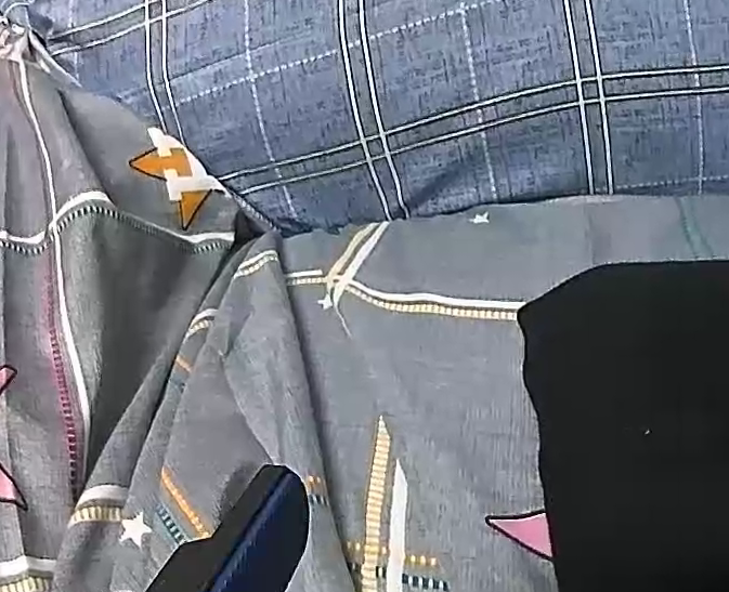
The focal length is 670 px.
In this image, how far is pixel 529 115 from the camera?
1.451ft

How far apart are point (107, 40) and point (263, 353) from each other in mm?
305

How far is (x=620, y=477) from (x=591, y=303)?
0.275 feet

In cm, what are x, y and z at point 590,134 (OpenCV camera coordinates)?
(15.6, -11.6, 44.1)

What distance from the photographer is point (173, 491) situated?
27.1cm

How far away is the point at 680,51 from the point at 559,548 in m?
0.366

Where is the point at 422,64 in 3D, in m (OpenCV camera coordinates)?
(0.035, -0.160, 0.443)

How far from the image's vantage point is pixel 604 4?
0.407 metres

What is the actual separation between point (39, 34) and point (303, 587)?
483mm

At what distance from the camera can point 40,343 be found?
0.331 meters

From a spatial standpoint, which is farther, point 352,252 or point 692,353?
point 352,252

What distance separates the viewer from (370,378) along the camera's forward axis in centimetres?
33.0

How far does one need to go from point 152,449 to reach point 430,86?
298mm

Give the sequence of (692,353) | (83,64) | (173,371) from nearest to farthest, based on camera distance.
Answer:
(692,353)
(173,371)
(83,64)

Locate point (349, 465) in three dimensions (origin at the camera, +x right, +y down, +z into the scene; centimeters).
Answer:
(-0.8, 7.4, 28.8)

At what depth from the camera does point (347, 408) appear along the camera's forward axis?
0.317 meters

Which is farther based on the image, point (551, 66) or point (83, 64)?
point (83, 64)

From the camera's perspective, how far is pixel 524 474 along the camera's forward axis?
0.260 m

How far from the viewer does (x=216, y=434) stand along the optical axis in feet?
0.986

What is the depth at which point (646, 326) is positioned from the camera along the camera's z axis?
0.235 m

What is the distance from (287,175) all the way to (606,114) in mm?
237

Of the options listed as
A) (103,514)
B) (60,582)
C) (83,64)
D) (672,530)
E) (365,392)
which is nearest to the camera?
(672,530)

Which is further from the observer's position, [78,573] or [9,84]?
[9,84]
